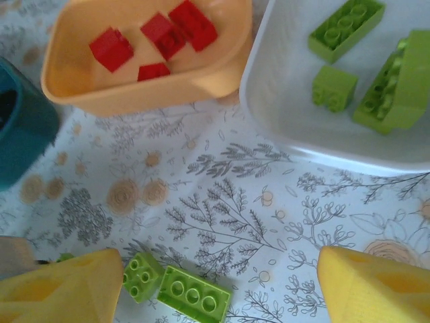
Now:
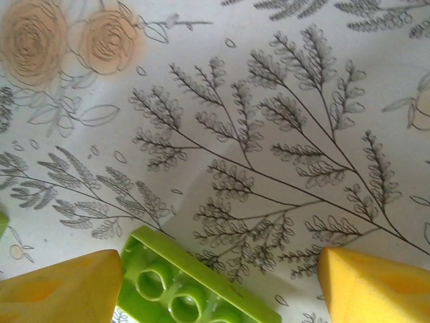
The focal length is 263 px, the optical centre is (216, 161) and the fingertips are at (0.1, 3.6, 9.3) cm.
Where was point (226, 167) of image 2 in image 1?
[204, 233]
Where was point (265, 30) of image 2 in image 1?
[211, 181]
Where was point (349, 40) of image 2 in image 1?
[238, 180]
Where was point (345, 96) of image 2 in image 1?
[241, 198]
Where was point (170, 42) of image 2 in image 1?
[178, 189]
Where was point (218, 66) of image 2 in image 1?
[196, 196]
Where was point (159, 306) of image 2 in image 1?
[181, 298]
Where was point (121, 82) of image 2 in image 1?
[160, 207]
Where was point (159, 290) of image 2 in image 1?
[181, 291]
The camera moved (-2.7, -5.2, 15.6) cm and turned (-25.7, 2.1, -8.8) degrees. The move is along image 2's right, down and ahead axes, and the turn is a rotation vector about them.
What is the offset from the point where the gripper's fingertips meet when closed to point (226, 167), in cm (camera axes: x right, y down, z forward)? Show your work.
Same point in image 1: (204, 233)
Lens distortion: small
Without the rotation = (204, 233) rotated by (25.7, -2.1, 8.8) degrees = (193, 110)
Shift in y = 110 - 167 = -57 px
Pixels from centre = 110 - 161 = -51 px
Depth = (focal length × move down - pixels from centre × move ahead) / shift = (263 × (-5.2) - (-51) × 15.6) / (-57) = (-1367.6 - (-795.6)) / (-57) = -572 / (-57) = 10.0 cm
Right of the camera = (x - centre x) × depth / focal length = (226 - 216) × 10.0 / 263 = 0.4 cm
Down from the camera = (y - centre y) × depth / focal length = (167 - 161) × 10.0 / 263 = 0.2 cm
Offset = (right, down, depth) - fingertips = (0.4, 0.2, 10.0) - (0.1, 3.6, 9.3) = (0.3, -3.4, 0.7) cm
Is that point where the fingertips would close? no
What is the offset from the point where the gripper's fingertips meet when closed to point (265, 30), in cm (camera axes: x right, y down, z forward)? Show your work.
Same point in image 1: (211, 181)
Lens distortion: small
Without the rotation = (211, 181) rotated by (25.7, -2.1, 8.8) degrees = (207, 57)
Shift in x = 207 - 265 = -58 px
Pixels from centre = 207 - 216 = -9 px
Depth = (focal length × move right - pixels from centre × move ahead) / shift = (263 × (-2.7) - (-9) × 15.6) / (-58) = (-710.1 - (-140.4)) / (-58) = -569.7 / (-58) = 9.8 cm
Right of the camera = (x - centre x) × depth / focal length = (265 - 216) × 9.8 / 263 = 1.8 cm
Down from the camera = (y - centre y) × depth / focal length = (30 - 161) × 9.8 / 263 = -4.9 cm
Offset = (right, down, depth) - fingertips = (1.8, -4.9, 9.8) - (0.1, 3.6, 9.3) = (1.7, -8.5, 0.5) cm
Is that point where the fingertips would close? no
